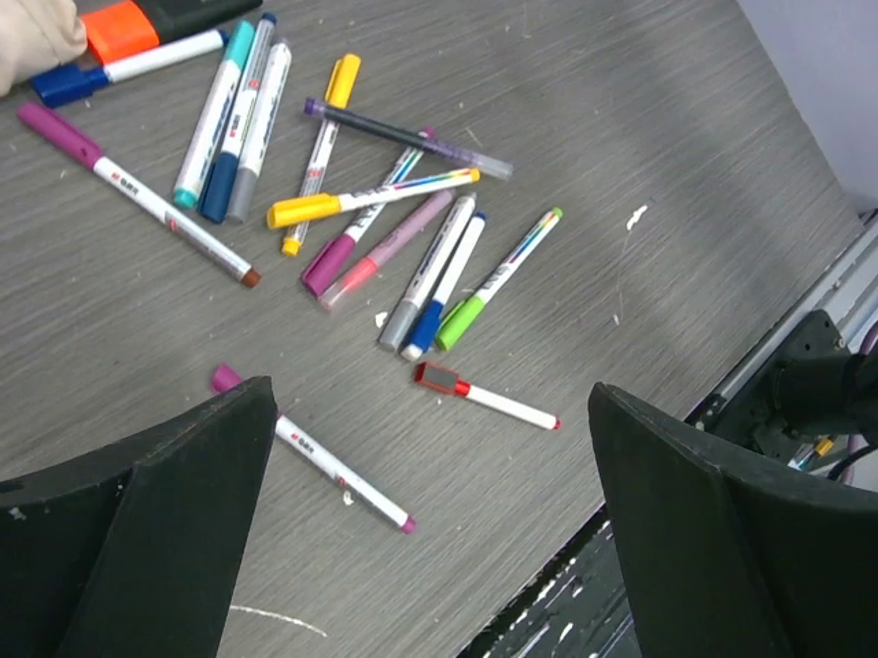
Operator: Would the hand remain short of the white pen at (398,325) following a 77 millimeters forward move along its axis?
Robot: yep
Operator: Would the hand remain short of the pink pen at (428,211) following a 110 millimeters forward move along its axis?
Robot: yep
Operator: The white pen at (398,325) left of the gripper?
Robot: yep
Operator: Measure the sideways offset of the pink pen at (428,211) from the jaws. No need to be exact.
Robot: left 5 millimeters
